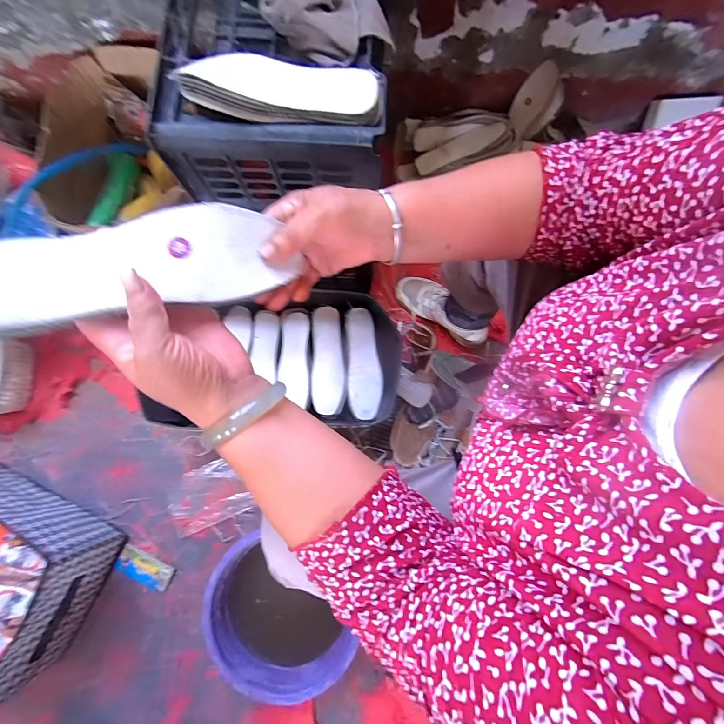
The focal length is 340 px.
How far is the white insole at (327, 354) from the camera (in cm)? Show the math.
Endpoints: (328, 306), (327, 416)
Physical span ≈ 23.3 cm
Span in pixels = √((328 - 327)² + (416 - 306)²) = 110 px
Distance from the camera = focal length · physical span / span in pixels = 340 · 23.3 / 110 = 72.0 cm
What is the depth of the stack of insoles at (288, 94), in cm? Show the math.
Endpoints: (168, 75), (383, 104)
Physical span ≈ 24.5 cm
Span in pixels = √((383 - 168)² + (104 - 75)²) = 217 px
Distance from the camera = focal length · physical span / span in pixels = 340 · 24.5 / 217 = 38.4 cm
